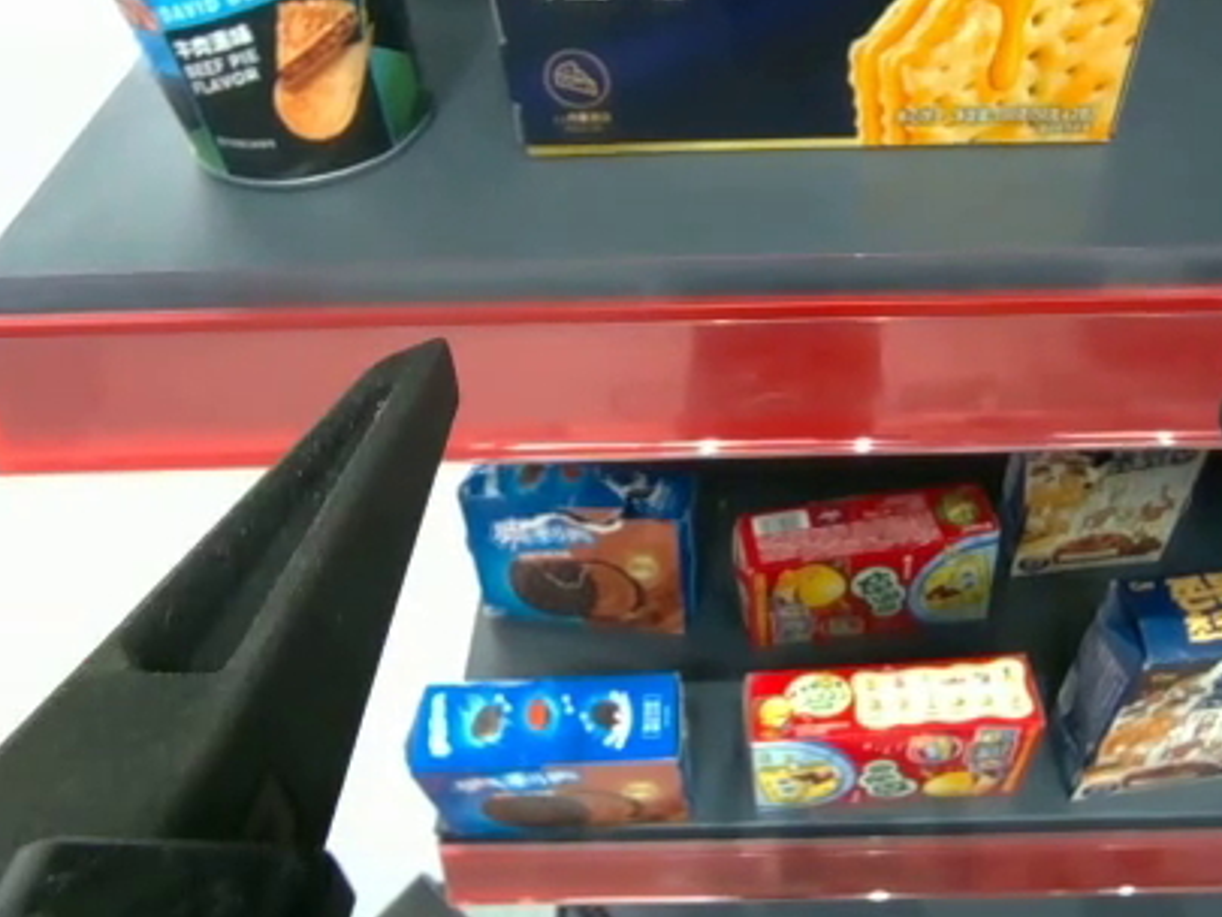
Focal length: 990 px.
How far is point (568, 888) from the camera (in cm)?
57.0
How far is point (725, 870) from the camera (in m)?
0.57
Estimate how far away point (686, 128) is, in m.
0.28
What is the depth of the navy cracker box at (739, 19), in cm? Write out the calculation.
Physical size ≈ 17.3 cm
Opposite edges: (499, 19), (1145, 19)
Apparent size = 1145 - 499 = 646 px
Depth = focal length · physical size / apparent size = 990 · 17.3 / 646 = 26.5 cm
